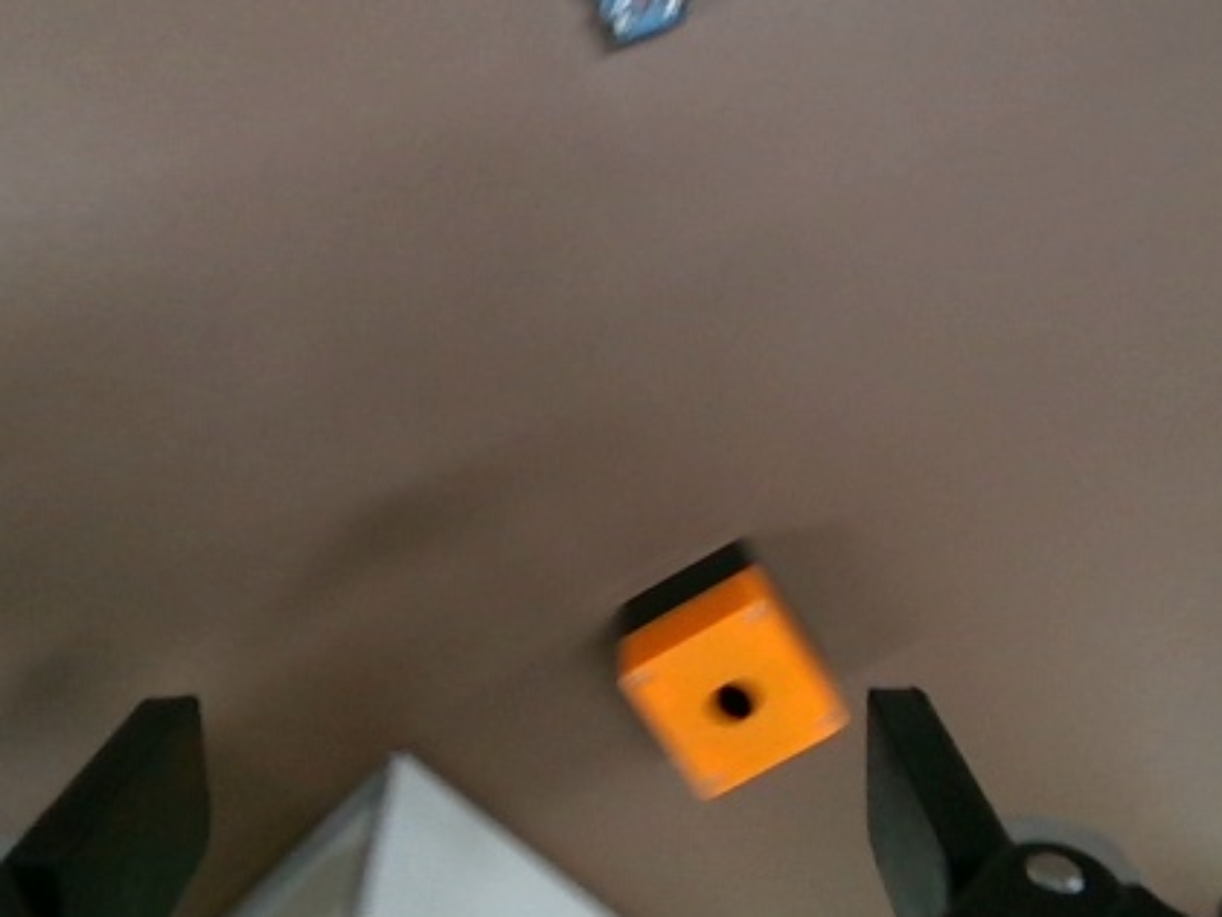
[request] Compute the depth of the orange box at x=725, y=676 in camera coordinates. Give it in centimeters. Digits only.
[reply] 50.5
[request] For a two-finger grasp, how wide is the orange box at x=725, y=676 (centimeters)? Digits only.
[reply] 8.0
